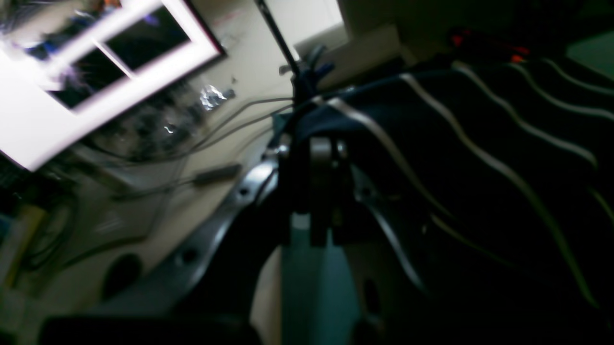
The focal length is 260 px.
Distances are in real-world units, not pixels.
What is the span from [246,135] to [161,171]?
26.1cm

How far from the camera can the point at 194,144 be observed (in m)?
0.666

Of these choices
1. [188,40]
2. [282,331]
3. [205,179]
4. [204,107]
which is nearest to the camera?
[282,331]

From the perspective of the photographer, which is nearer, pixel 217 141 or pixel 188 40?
pixel 188 40

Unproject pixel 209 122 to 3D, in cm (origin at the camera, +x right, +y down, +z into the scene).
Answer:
(-27.1, -14.0, 69.0)

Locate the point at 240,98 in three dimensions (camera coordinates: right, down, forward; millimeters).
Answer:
(-190, -202, 686)

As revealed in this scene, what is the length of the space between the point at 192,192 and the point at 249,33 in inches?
24.27

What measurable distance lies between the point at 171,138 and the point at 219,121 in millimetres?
171

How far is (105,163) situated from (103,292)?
320mm

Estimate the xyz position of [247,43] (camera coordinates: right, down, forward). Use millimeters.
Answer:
(-212, -432, 853)

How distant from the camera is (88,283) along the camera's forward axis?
56.2 centimetres

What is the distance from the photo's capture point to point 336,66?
555mm

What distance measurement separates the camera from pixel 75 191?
0.833 metres

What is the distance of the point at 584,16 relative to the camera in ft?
1.291

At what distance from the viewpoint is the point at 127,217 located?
626mm

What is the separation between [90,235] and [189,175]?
1.060 feet

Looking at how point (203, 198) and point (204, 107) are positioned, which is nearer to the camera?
point (203, 198)

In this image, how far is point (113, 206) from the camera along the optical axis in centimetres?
68.1

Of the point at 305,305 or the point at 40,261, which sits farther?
the point at 40,261

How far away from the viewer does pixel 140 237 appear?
56.4cm

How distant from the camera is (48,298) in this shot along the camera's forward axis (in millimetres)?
592

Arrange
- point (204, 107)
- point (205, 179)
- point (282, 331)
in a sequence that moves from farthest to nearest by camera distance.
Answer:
point (204, 107), point (205, 179), point (282, 331)

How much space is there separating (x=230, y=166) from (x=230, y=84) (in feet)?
1.060
